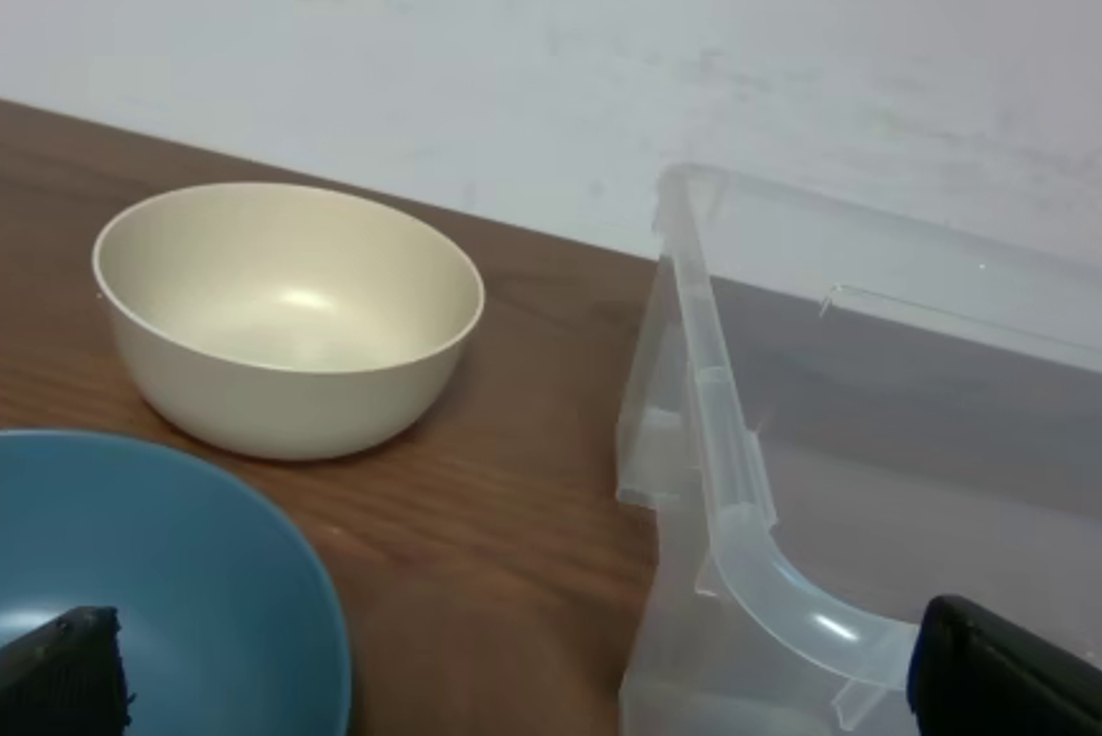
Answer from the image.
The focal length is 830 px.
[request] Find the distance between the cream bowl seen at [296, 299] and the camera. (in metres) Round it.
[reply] 0.44 m
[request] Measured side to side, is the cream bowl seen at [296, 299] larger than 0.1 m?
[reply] yes
